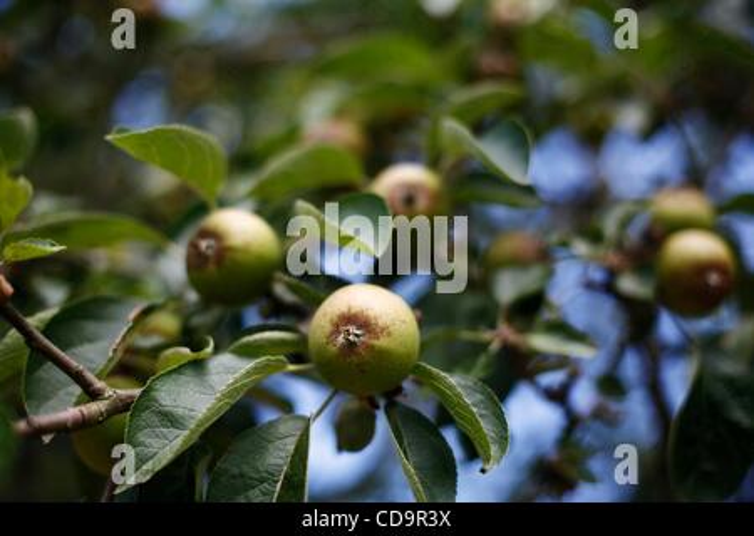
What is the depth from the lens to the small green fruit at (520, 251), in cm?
49.5
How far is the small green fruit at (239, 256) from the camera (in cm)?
43.4
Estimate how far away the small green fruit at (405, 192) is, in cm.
47.1
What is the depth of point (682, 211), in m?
0.488
